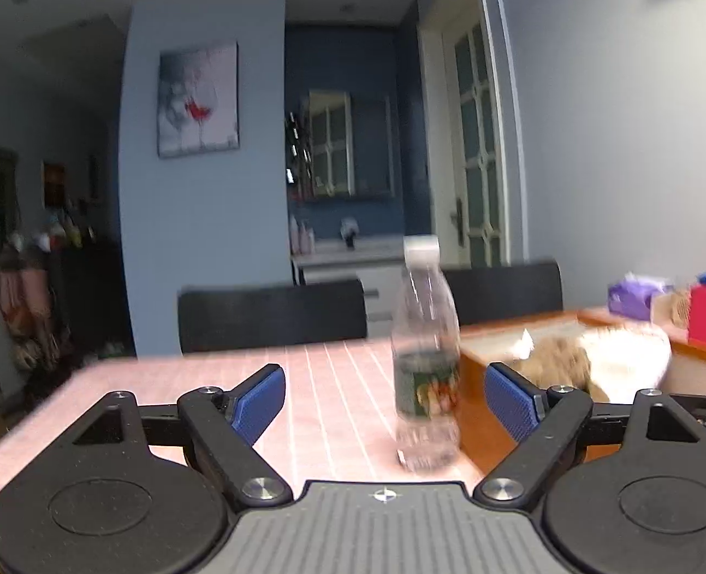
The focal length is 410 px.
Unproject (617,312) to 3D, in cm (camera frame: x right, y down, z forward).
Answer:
(63.2, 6.6, 83.5)

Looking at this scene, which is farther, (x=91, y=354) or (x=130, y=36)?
(x=91, y=354)

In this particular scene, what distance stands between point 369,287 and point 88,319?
2.382 m

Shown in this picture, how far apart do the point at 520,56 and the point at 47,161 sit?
3533mm

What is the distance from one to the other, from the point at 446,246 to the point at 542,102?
1150mm

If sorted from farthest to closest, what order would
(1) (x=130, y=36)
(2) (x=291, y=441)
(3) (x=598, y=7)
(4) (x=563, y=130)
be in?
(1) (x=130, y=36) → (4) (x=563, y=130) → (3) (x=598, y=7) → (2) (x=291, y=441)

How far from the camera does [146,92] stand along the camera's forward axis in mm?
1843

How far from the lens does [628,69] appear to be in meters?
0.760

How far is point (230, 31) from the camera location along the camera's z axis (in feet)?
6.120

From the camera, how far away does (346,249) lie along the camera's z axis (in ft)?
8.975

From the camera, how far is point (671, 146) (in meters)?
0.688

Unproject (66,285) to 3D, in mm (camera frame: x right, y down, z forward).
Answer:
(-2207, 11, 2582)

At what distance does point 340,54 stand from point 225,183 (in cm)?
129.6

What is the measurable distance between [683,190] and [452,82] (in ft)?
5.463

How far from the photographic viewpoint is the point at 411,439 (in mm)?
363

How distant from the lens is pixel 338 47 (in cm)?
248.3

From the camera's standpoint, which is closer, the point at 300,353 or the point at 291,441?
the point at 291,441

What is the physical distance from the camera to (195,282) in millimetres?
2048

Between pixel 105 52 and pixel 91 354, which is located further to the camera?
pixel 91 354

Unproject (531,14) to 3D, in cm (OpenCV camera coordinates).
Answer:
(60.6, -95.1, 109.2)

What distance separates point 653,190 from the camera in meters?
0.780

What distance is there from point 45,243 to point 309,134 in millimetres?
2181

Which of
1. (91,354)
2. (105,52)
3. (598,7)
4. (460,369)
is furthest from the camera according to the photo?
(91,354)
